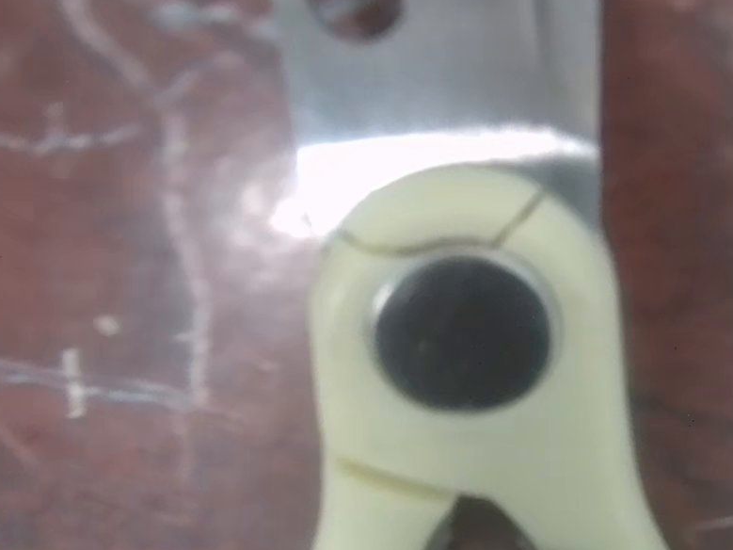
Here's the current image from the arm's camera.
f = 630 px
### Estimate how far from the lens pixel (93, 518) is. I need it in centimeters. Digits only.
8.9

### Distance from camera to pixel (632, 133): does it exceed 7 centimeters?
no

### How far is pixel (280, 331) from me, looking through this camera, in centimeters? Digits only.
6.9

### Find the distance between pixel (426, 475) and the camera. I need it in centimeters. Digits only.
6.1

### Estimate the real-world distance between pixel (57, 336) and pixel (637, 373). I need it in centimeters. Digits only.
6.2

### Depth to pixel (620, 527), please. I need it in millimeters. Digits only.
59

